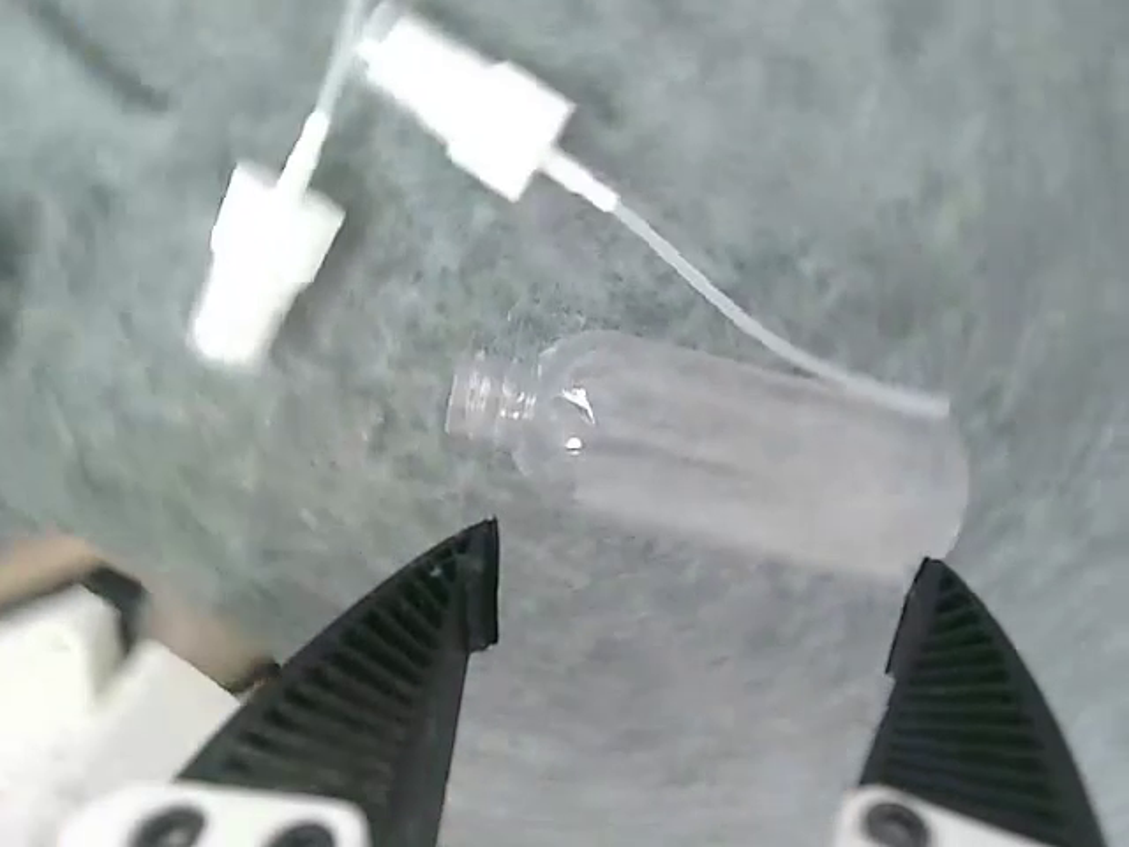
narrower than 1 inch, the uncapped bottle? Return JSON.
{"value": false}
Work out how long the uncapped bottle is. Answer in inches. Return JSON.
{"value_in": 5.5}
